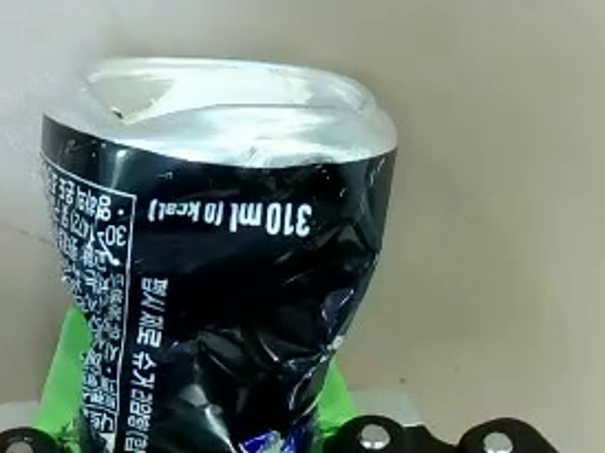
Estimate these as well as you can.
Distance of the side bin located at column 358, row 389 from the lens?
I'd need a view that shows the side bin, and this one doesn't.
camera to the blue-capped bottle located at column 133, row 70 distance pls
No blue-capped bottle in view, so I can't say.
